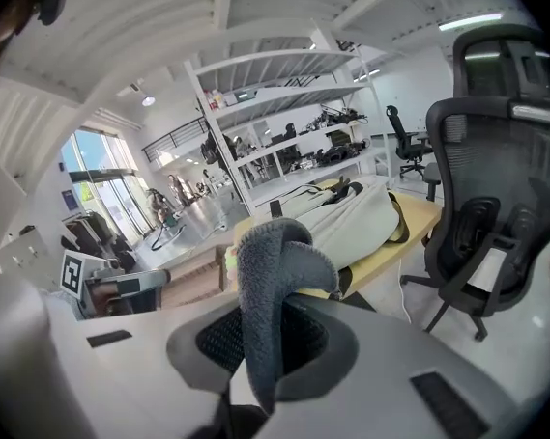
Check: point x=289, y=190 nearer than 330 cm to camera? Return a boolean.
True

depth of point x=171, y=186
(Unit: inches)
About 202.3 in.

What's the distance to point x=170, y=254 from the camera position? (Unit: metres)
About 1.965 m.

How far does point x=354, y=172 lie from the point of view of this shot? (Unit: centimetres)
About 237.1 cm.

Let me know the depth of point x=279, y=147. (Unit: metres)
About 1.189 m.

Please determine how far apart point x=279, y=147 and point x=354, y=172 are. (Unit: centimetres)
About 181.8 cm.

